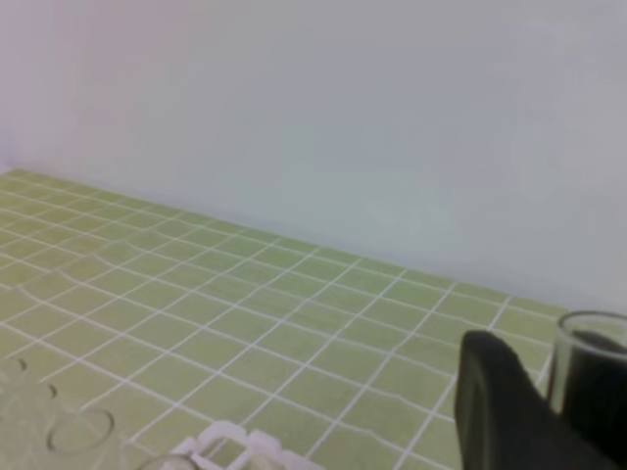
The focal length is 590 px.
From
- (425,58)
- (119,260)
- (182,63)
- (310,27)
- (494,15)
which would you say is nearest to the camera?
(494,15)

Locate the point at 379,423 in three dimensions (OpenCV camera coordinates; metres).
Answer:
(0.047, 0.106, 0.371)

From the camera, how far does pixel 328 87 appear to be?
554mm

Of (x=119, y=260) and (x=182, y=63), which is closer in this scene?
(x=119, y=260)

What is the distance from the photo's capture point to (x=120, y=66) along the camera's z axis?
27.40 inches

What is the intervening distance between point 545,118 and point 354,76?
16.8 centimetres

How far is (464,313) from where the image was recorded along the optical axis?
0.494 metres

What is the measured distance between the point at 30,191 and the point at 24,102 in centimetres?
14.0

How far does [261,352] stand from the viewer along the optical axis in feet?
1.447

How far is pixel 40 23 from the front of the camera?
0.752m

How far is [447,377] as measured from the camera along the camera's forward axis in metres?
0.414

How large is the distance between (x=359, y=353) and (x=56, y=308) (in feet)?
0.842

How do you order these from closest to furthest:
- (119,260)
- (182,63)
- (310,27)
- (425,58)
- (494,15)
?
1. (494,15)
2. (425,58)
3. (310,27)
4. (119,260)
5. (182,63)

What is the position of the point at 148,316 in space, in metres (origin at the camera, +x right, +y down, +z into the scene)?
(-0.127, 0.053, 0.490)

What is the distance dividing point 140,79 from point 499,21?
1.339ft

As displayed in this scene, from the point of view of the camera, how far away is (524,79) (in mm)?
458

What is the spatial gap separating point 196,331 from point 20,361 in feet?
0.413

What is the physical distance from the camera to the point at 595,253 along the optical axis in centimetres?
47.3

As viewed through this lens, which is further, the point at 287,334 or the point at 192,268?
the point at 192,268

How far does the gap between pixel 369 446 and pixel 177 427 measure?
117 mm

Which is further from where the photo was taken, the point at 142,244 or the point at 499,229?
the point at 142,244

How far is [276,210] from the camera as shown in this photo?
64.2 centimetres

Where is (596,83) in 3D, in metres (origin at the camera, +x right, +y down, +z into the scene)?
(0.211, -0.121, 0.432)
